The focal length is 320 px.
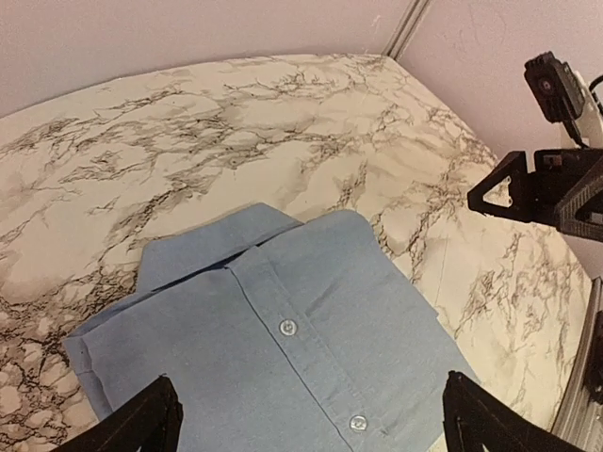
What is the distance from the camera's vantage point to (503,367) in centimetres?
29.6

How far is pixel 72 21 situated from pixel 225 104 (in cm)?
23.3

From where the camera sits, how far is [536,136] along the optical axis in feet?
1.710

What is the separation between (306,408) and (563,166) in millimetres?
273

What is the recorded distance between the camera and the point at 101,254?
0.231 metres

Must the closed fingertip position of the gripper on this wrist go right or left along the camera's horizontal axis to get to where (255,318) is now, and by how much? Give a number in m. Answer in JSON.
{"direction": "left", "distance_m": 0.039}

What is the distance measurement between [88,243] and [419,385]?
1.022 ft

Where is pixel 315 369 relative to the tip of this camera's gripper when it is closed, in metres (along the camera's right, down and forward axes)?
(0.005, 0.048, 0.127)

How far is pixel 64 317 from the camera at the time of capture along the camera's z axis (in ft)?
0.633

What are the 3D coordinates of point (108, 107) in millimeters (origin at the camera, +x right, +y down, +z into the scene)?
(-245, -153, 319)

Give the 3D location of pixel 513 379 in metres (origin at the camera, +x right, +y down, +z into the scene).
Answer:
(0.240, 0.171, 0.291)

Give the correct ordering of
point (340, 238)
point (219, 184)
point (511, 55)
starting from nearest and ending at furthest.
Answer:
point (340, 238) < point (219, 184) < point (511, 55)

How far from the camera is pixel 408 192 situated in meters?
0.399

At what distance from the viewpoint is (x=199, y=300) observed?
0.718ft

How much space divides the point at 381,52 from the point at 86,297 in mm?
763

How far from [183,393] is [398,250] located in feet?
0.831

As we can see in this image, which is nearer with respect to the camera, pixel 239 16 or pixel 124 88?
pixel 124 88

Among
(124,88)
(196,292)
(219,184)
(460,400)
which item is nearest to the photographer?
(460,400)

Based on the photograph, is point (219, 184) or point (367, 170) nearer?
point (219, 184)

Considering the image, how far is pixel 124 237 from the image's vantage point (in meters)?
0.247

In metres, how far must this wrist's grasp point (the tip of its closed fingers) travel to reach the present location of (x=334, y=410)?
0.139

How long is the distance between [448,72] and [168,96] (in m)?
0.600

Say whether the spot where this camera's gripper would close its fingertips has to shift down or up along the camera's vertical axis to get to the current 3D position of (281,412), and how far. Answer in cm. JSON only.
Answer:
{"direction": "down", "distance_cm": 7.3}

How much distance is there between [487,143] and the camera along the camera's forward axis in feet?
2.020

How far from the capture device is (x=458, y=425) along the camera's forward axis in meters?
0.079

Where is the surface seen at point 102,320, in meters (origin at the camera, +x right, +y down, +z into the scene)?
(-0.146, 0.063, 0.189)
